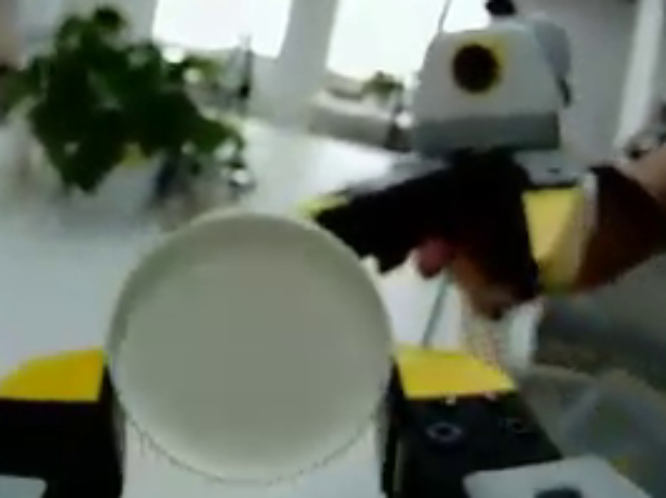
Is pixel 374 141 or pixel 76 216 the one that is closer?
pixel 76 216

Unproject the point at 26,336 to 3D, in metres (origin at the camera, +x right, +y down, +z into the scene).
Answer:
(-0.293, 0.101, 0.461)

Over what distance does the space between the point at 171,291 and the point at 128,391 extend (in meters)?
0.022

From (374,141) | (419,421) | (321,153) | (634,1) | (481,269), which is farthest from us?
(634,1)

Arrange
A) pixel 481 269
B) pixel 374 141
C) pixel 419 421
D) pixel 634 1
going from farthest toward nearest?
pixel 634 1 > pixel 374 141 > pixel 481 269 > pixel 419 421

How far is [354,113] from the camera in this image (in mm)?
3184

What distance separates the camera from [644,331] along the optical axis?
130.2 cm

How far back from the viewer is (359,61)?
16.680ft

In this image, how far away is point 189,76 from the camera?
30.11 inches

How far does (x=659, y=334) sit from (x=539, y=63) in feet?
4.603

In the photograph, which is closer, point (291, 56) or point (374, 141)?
point (374, 141)

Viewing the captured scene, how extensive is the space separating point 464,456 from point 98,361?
7.2 cm

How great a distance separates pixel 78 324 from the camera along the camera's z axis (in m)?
0.515

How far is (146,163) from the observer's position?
2.533ft

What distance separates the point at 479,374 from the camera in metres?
0.096

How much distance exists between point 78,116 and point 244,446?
0.715 m

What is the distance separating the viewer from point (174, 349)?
97 mm

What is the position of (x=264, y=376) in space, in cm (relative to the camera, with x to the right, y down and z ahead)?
(-1.2, 2.4, 9.7)

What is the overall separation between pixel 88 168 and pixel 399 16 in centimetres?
485.6

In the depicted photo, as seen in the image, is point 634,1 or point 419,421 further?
point 634,1

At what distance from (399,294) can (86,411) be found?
72.8 cm

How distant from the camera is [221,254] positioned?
0.103m

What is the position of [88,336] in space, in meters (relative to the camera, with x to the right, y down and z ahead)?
(-0.240, 0.098, 0.499)
